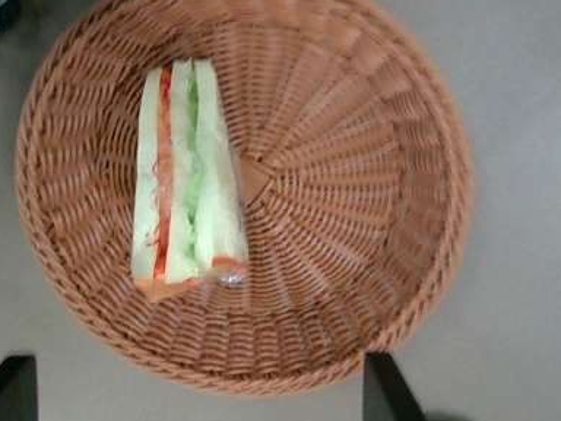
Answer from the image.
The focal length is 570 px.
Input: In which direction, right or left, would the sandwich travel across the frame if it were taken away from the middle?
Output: left
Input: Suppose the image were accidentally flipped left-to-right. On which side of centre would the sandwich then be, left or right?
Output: right
